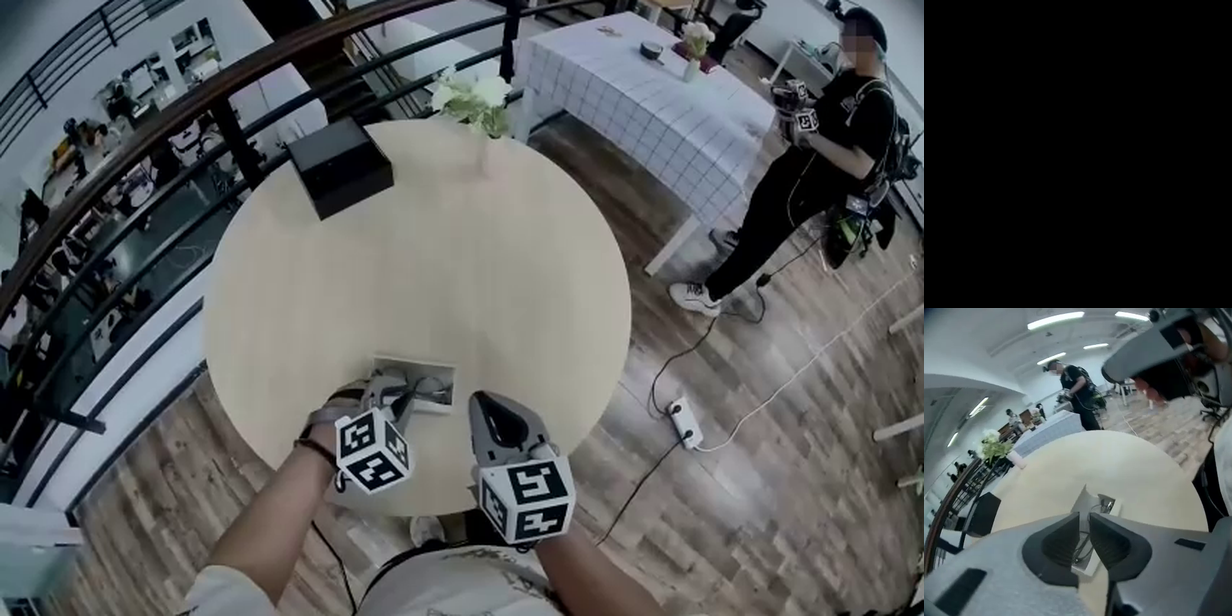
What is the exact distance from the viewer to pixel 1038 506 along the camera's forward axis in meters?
0.296

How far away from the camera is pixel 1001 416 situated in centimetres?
387.7

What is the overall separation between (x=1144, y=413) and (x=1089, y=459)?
2.991m

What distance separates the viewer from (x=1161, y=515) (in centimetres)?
14.2

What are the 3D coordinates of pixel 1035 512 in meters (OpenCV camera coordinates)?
(-0.138, 0.162, 0.281)

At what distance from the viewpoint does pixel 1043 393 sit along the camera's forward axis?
13.463ft

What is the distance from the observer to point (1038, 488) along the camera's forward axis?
36.8cm

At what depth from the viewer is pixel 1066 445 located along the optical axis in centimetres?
55.3

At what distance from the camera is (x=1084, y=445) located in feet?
1.533

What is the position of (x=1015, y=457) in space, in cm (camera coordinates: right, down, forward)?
(-36.5, -2.6, 52.6)

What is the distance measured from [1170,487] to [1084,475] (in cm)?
24.9

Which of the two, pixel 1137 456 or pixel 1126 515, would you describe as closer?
pixel 1126 515

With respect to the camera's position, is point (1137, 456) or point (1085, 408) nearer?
point (1137, 456)

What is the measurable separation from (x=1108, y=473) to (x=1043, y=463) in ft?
1.143

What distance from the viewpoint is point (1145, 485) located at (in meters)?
0.208

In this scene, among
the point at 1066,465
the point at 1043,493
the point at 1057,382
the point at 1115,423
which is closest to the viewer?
the point at 1043,493

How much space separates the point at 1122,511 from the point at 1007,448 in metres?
0.611

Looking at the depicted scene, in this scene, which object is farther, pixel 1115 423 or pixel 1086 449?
pixel 1115 423

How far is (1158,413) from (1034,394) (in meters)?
5.034

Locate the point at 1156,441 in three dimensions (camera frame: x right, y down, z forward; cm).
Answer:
(136.2, -37.1, 138.9)

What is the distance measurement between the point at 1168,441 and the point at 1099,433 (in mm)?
1640

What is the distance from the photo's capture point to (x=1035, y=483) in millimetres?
396

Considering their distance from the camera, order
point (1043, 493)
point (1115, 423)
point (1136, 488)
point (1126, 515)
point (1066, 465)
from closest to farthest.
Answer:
point (1126, 515) < point (1136, 488) < point (1043, 493) < point (1066, 465) < point (1115, 423)
